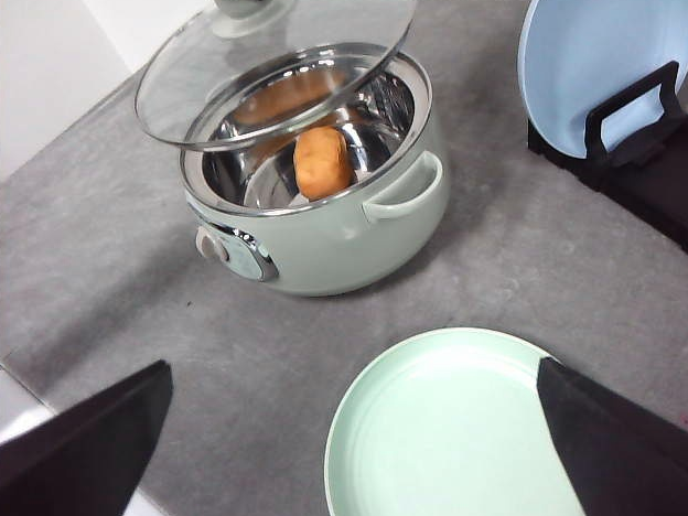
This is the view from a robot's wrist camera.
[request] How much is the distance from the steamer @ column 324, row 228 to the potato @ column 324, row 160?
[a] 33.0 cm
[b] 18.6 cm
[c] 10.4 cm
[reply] c
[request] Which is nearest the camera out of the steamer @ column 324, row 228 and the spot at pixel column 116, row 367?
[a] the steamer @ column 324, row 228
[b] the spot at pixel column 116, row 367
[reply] a
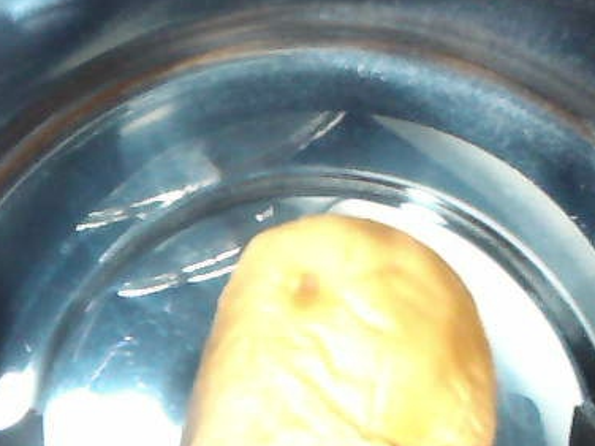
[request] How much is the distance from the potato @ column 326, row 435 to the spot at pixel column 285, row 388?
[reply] 0.9 cm
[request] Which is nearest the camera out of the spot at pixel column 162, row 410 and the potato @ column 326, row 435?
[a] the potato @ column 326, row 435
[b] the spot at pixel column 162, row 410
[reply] a
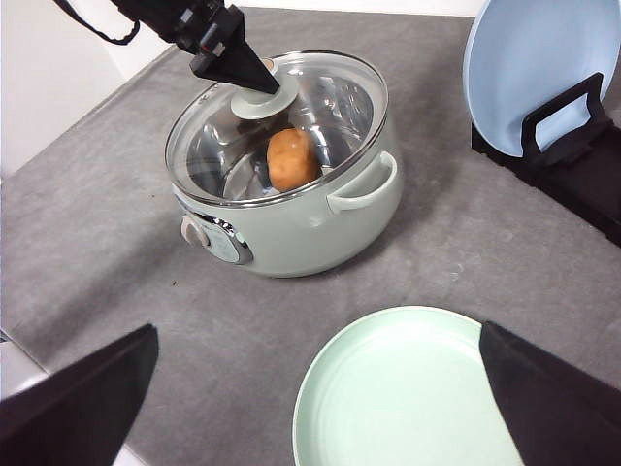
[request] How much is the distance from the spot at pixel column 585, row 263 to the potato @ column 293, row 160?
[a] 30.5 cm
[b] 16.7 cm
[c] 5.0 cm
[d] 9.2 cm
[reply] a
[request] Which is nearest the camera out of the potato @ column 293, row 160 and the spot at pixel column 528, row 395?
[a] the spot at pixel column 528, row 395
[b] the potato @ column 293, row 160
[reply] a
